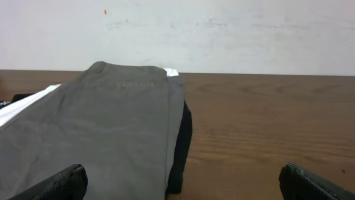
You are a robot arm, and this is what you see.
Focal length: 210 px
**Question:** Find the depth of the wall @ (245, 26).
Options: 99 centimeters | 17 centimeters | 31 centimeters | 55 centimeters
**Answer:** 55 centimeters

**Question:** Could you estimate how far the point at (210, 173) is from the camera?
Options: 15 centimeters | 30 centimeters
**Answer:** 30 centimeters

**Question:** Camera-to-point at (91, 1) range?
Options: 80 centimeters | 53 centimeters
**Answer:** 53 centimeters

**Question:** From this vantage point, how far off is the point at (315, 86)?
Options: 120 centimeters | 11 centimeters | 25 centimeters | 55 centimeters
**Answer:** 55 centimeters

